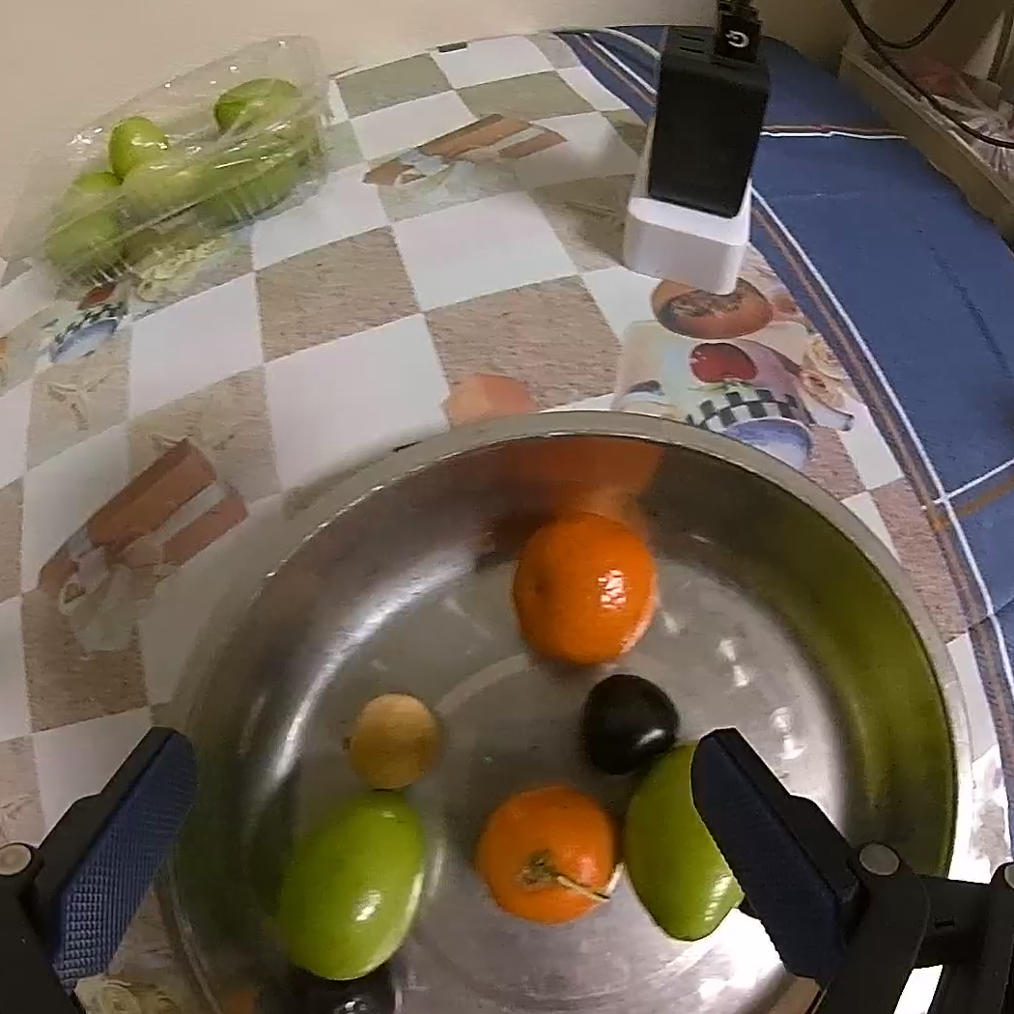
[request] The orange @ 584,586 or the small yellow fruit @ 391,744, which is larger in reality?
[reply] The orange.
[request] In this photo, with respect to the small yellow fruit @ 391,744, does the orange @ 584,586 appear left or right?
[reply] Right.
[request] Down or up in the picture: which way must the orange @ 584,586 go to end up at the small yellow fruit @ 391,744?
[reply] Down.
